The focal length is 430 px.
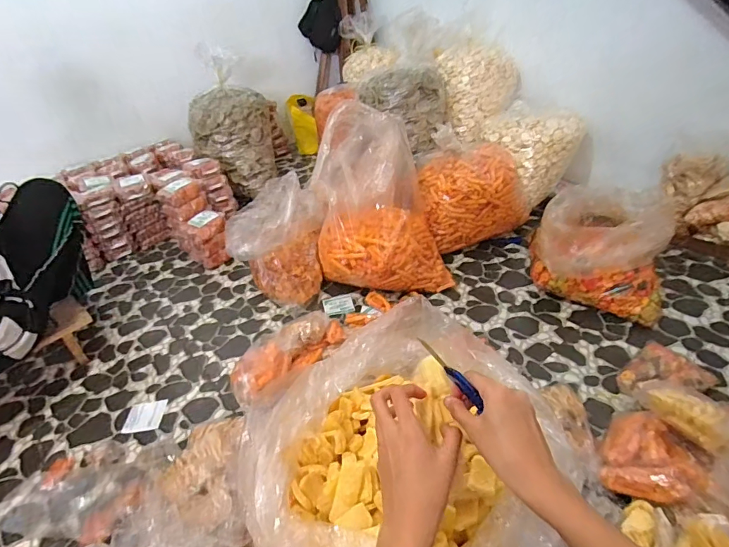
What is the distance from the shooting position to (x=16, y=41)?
164.7 centimetres

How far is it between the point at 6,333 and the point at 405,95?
1.368m

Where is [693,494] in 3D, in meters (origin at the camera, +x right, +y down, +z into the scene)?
(0.527, 0.354, 0.686)

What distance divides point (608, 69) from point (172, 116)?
6.046 feet

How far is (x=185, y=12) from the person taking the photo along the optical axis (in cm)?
193.4

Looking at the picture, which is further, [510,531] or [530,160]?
[530,160]

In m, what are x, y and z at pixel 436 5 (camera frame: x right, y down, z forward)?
(0.313, -1.169, 1.871)

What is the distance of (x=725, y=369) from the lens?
38.65 inches

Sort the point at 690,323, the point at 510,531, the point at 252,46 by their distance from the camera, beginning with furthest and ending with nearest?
1. the point at 252,46
2. the point at 690,323
3. the point at 510,531

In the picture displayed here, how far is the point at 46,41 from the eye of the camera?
170.0 centimetres

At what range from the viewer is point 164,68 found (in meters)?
1.948

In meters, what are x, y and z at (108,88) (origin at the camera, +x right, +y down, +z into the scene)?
(-1.115, -0.807, 1.868)

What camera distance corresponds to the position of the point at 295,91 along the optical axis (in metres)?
2.309

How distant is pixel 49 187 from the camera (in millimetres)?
1143

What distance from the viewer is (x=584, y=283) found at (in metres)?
1.126

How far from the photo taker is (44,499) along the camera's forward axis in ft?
2.916

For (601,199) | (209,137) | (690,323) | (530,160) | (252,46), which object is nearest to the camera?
(690,323)

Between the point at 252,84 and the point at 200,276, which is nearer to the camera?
the point at 200,276

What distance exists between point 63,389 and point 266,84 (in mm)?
1725

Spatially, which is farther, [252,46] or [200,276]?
[252,46]

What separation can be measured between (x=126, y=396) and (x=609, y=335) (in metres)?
1.263

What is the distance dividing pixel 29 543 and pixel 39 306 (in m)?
0.544

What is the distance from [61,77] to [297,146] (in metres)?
1.063
